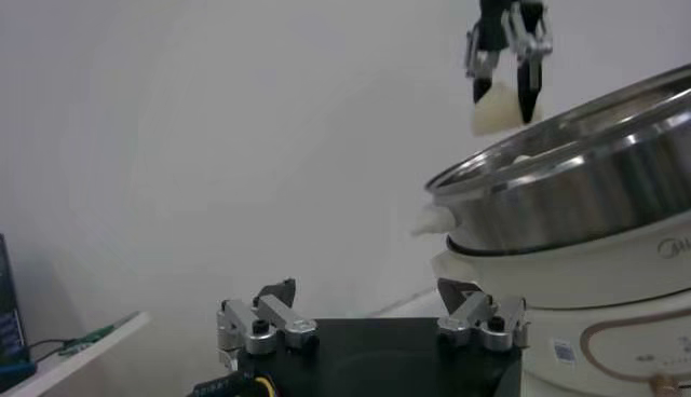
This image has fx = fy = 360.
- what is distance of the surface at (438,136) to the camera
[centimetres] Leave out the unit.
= 67.5
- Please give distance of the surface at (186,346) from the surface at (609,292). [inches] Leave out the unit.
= 28.6
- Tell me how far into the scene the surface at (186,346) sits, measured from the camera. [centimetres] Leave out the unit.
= 71.2
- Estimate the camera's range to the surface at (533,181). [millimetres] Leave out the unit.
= 268
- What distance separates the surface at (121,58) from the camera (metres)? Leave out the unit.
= 0.663
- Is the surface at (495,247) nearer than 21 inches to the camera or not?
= Yes.
